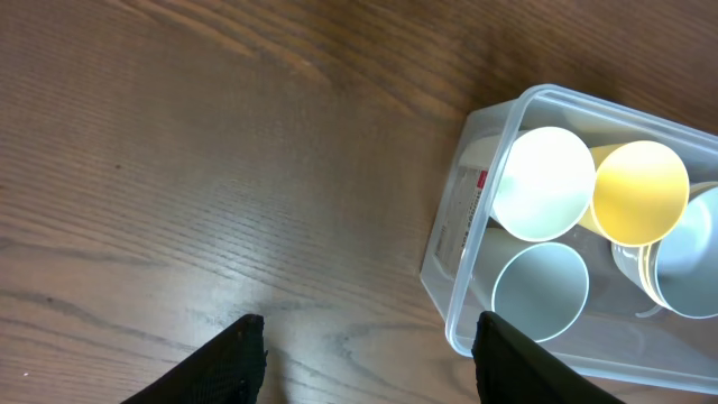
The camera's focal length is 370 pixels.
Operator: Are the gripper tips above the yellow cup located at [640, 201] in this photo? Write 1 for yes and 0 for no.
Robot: 0.
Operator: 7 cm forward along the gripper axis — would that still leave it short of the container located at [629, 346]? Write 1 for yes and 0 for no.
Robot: 1
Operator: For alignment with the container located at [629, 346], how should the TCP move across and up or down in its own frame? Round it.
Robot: 26 cm right, 20 cm down.
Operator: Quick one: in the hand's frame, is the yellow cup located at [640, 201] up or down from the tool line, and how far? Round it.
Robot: 5 cm down.
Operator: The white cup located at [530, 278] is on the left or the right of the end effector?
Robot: Right.
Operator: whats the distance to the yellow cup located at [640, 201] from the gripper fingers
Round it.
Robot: 27 cm.
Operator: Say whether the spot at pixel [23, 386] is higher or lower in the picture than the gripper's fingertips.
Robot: Lower.
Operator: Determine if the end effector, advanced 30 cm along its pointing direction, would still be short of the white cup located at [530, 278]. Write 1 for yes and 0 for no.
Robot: 0
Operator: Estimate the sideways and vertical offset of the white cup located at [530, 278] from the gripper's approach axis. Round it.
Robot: 14 cm right, 11 cm down.
